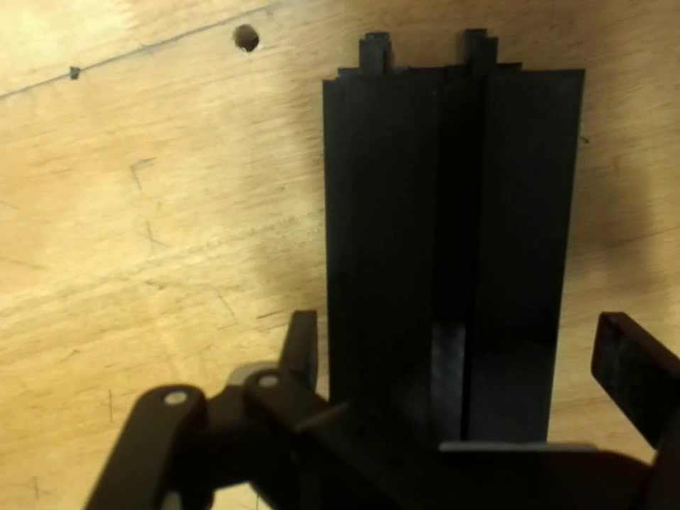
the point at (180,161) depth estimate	21.2 centimeters
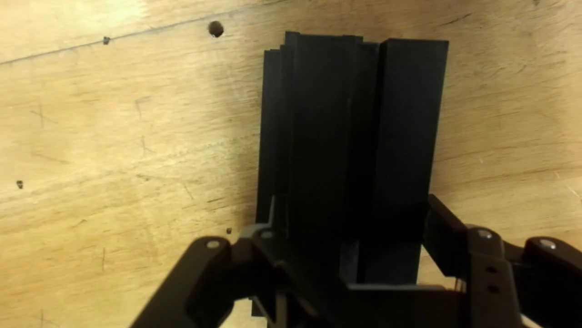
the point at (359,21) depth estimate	21.1 centimeters
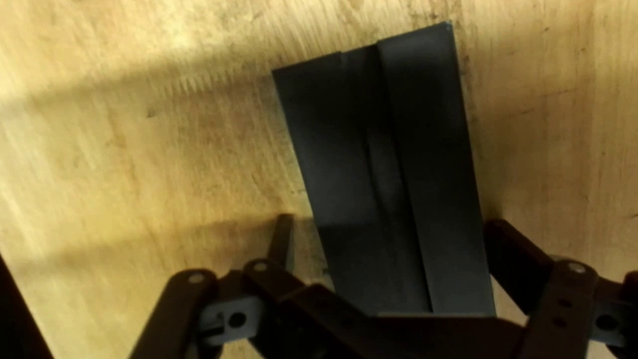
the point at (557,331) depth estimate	8.2 centimeters
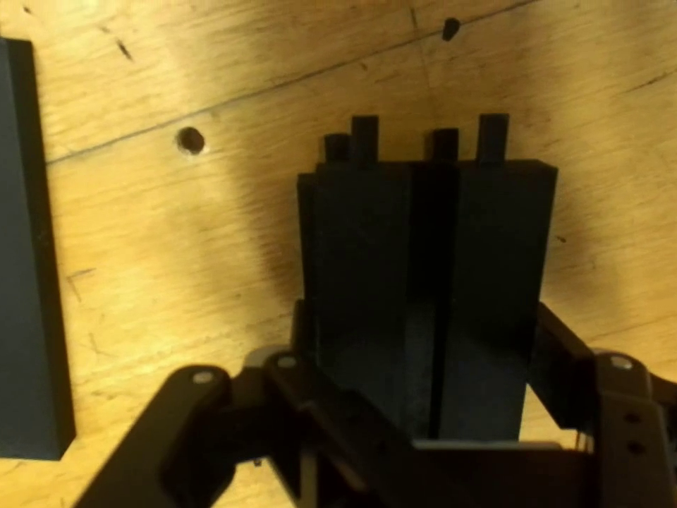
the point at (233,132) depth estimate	17.1 centimeters
